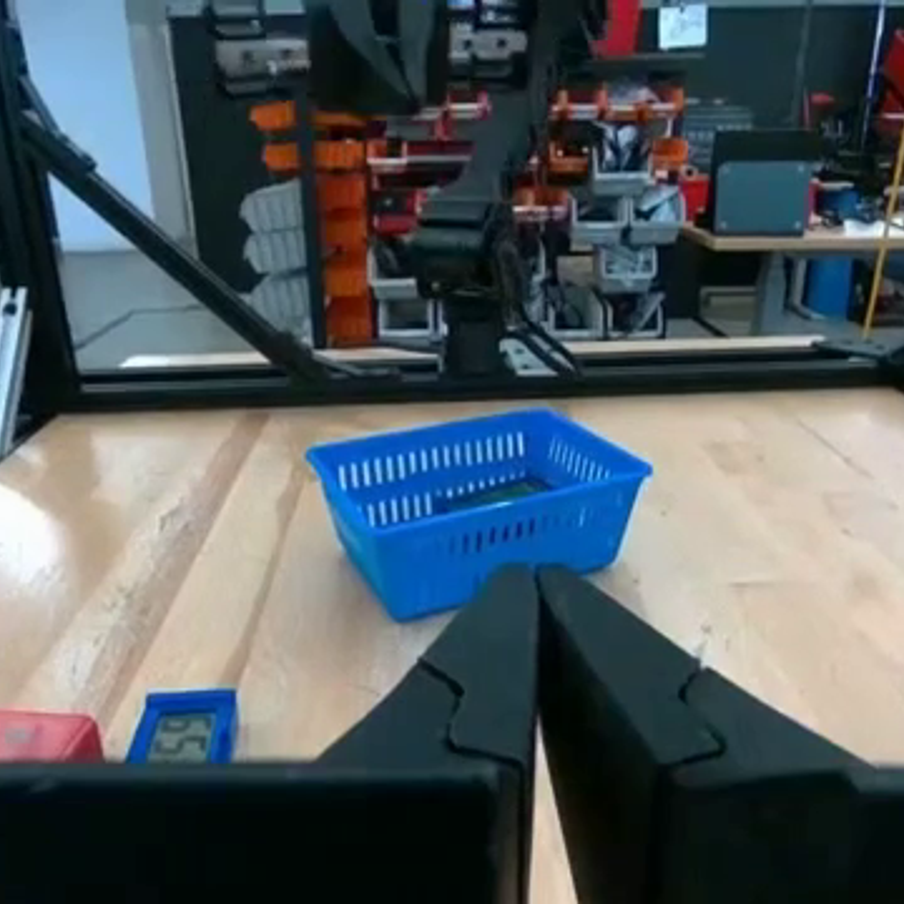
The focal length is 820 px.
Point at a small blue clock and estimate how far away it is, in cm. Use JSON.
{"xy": [187, 719], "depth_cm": 30.7}
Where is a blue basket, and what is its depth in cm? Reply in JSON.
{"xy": [428, 548], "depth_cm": 37.0}
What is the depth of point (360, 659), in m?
0.364
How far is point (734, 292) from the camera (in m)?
3.567
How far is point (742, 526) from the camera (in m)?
0.470
